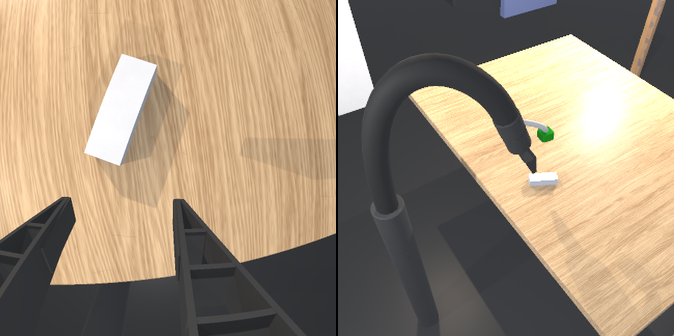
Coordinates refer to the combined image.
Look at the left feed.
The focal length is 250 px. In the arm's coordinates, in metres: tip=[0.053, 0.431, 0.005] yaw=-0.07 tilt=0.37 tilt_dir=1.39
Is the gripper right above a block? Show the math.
Block: at (121, 109)
Where the gripper would land: (136, 180)
Error right in the picture ≈ -0.010 m
Error up in the picture ≈ 0.056 m
Picture right, in the arm's axes = (cos(yaw), sin(yaw)) = (cos(-0.07), sin(-0.07)) = (0.998, -0.070)
Picture up, in the arm's axes = (-sin(yaw), cos(yaw)) = (0.070, 0.998)
Move = error right × picture right + error up × picture up = -0.010 × (0.998, -0.070) + 0.056 × (0.070, 0.998) = (-0.006, 0.057) m
Goal = tip + move = (0.053, 0.431) + (-0.006, 0.057) = (0.047, 0.488) m
Distance to move = √((-0.006)² + 0.057²) = 0.057 m
Lined up (within 0.02 m)? 0.057 ≥ 0.02, so no
